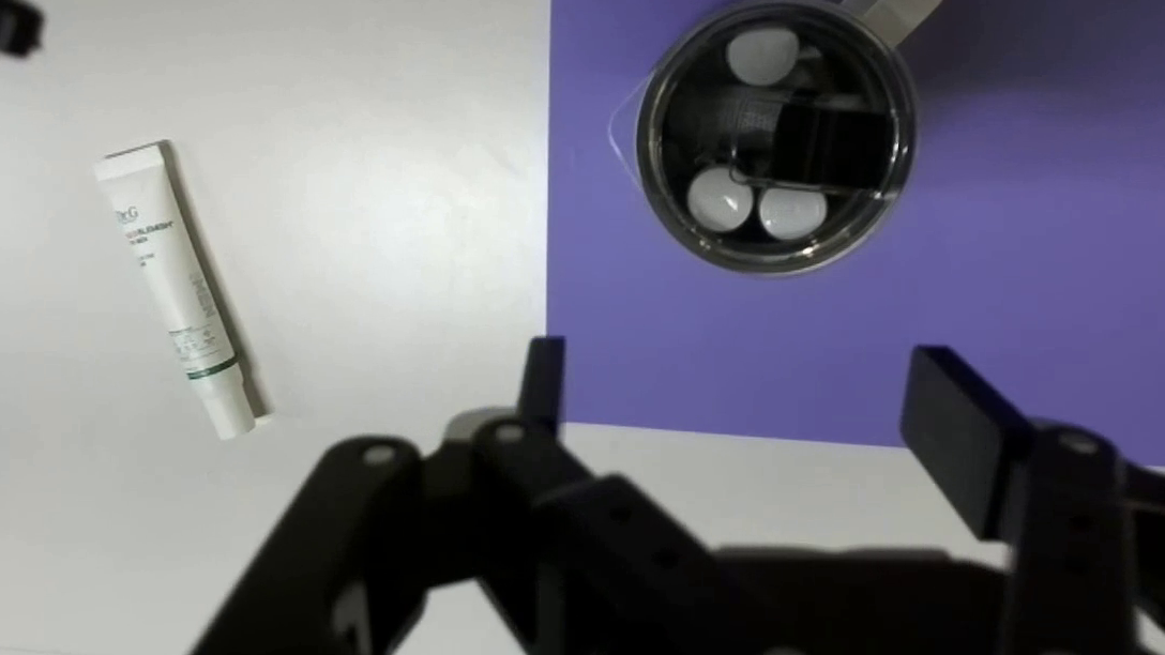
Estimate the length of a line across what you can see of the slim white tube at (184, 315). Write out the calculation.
Physical span ≈ 14.3 cm
Endpoints: (125, 152), (229, 438)
Span in the image = √((229 - 125)² + (438 - 152)²) = 304 px
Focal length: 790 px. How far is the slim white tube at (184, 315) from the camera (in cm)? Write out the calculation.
Depth = focal length · physical span / span in the image = 790 · 14.3 / 304 = 37.2 cm
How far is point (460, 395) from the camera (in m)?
0.390
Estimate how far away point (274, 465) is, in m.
0.414
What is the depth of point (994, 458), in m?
0.129
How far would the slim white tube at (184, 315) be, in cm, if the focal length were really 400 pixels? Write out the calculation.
Depth = focal length · physical span / span in the image = 400 · 14.3 / 304 = 18.8 cm
